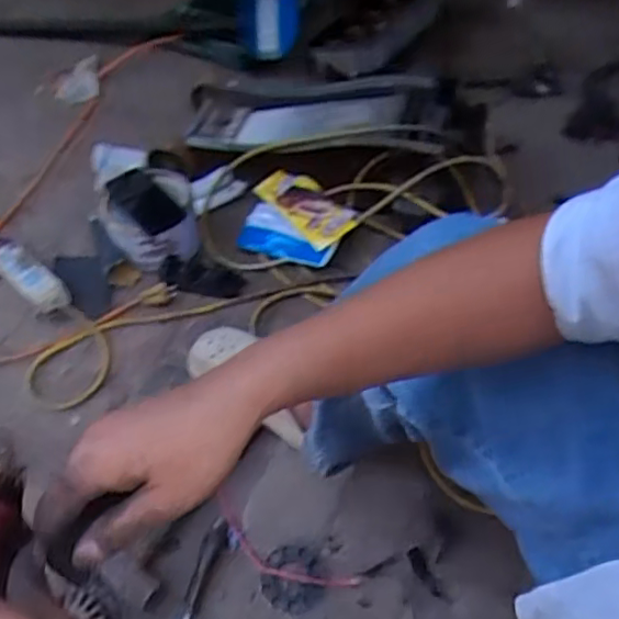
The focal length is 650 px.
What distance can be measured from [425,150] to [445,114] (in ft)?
0.265

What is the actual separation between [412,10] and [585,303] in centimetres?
122.7

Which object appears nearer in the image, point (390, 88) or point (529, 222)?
point (529, 222)

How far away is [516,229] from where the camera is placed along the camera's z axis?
15.53 inches

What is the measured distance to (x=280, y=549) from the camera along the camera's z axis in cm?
81.0

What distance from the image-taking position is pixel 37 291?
104.5 centimetres

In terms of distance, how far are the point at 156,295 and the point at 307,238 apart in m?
0.262

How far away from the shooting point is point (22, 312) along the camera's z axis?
1.059 meters

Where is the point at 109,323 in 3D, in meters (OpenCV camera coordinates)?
(-0.314, 0.021, 1.024)

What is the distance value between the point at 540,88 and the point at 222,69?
2.241ft

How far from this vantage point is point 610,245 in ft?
1.088

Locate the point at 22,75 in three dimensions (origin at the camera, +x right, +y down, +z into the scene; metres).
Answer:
(-0.644, -0.526, 1.466)

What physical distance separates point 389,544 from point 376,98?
71.2 centimetres

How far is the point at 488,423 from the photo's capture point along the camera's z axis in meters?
0.475

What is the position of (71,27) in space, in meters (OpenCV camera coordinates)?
(-0.544, -0.645, 1.496)

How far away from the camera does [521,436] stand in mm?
466

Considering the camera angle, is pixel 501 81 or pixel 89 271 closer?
pixel 89 271

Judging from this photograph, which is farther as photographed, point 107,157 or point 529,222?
point 107,157

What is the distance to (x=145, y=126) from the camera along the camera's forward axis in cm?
142.1

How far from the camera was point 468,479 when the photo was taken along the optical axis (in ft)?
1.673

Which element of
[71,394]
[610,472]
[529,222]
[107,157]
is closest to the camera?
[529,222]

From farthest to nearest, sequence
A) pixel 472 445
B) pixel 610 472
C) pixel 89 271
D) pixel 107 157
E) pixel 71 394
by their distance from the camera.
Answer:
pixel 107 157
pixel 89 271
pixel 71 394
pixel 472 445
pixel 610 472

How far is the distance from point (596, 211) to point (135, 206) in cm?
86.6
